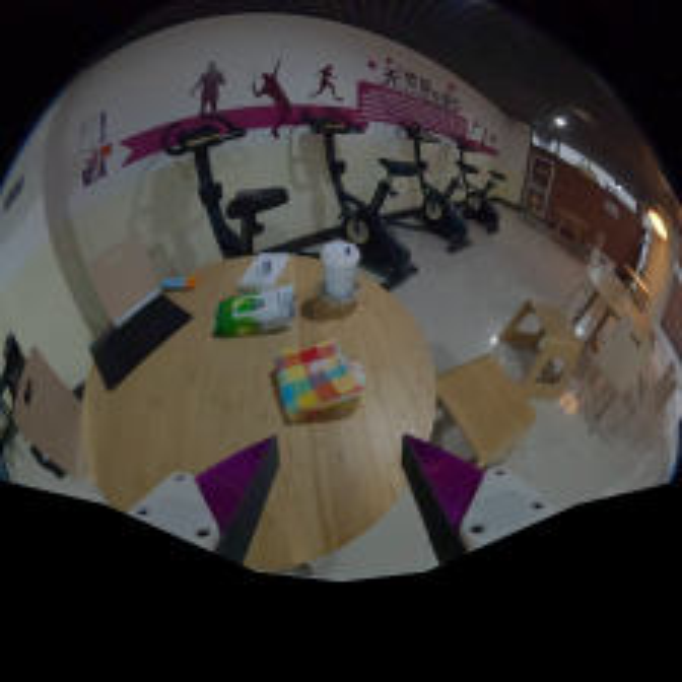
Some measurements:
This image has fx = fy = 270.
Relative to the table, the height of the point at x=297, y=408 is 3 cm.
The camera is 43 cm above the table.
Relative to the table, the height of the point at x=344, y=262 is 14 cm.
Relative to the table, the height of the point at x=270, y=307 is 4 cm.
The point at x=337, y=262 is 14 cm above the table.
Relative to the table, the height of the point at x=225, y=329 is 2 cm.
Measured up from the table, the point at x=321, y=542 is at 0 cm.
